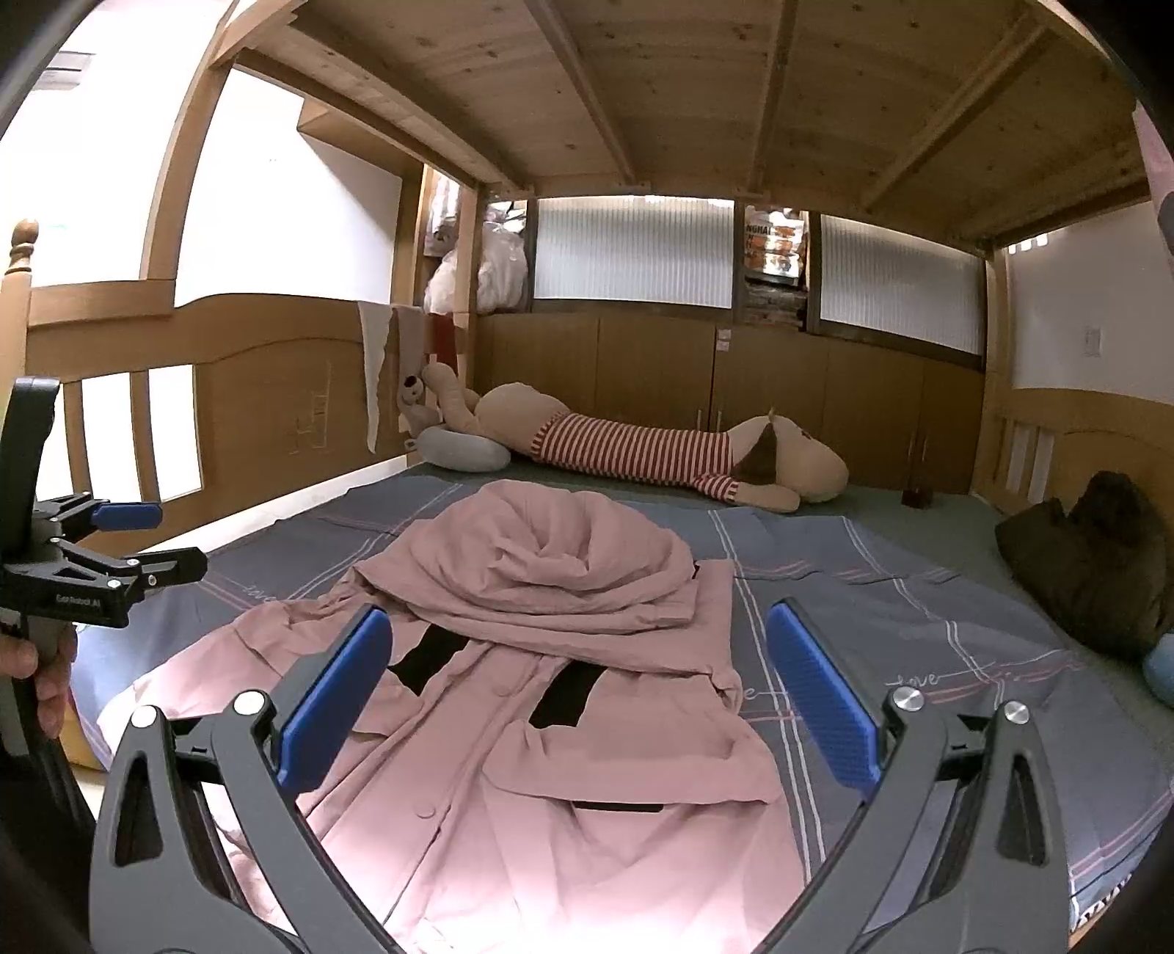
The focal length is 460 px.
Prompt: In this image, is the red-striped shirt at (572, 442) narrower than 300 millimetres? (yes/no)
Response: Yes.

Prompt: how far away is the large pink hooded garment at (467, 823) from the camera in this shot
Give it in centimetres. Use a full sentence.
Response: Measured from the camera, the large pink hooded garment at (467, 823) is 23.1 centimetres away.

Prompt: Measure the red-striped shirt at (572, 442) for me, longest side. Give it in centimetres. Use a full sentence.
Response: Along its longest axis, the red-striped shirt at (572, 442) measures 51.6 centimetres.

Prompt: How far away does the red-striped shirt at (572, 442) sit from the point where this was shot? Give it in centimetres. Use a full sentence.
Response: Seen from the camera, the red-striped shirt at (572, 442) lies at a depth of 120.4 centimetres.

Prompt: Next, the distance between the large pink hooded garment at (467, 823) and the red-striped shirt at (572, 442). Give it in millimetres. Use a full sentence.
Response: A straight line from the large pink hooded garment at (467, 823) to the red-striped shirt at (572, 442) would be 1027 millimetres long.

